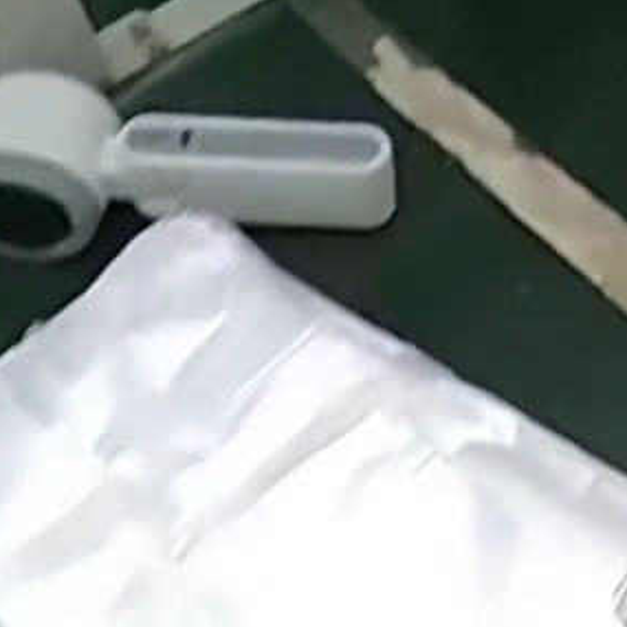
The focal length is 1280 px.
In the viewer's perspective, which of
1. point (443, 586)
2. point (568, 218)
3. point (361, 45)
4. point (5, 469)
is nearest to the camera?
point (443, 586)

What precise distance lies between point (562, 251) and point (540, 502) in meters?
0.12

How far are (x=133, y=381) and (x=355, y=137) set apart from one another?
0.12 meters

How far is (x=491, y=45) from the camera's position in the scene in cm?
71.4

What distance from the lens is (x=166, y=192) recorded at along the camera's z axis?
19.54 inches

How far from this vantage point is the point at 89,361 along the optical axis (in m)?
0.45

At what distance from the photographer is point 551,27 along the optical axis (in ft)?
2.16

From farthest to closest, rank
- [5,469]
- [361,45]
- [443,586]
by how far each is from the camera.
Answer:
[361,45] > [5,469] > [443,586]

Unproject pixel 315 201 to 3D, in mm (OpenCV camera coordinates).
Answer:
(1, -43, 488)

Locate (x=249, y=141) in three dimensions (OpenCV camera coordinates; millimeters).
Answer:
(-24, -65, 485)

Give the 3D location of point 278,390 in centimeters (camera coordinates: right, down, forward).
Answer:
(-1.1, 2.5, 42.6)

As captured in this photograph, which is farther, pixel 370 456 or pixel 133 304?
pixel 133 304

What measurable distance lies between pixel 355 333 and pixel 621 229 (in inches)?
4.54

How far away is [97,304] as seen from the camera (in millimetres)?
459

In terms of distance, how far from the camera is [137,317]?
45.3 centimetres

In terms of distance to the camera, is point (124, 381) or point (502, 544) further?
point (124, 381)

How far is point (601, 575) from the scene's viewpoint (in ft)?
1.22

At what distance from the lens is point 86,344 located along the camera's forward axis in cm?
45.1

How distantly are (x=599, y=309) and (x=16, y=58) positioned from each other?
9.90 inches

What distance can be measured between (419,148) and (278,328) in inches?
4.93

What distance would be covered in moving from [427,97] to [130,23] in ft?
0.49

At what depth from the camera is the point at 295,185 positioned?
48.6 cm

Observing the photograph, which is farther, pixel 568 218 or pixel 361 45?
pixel 361 45
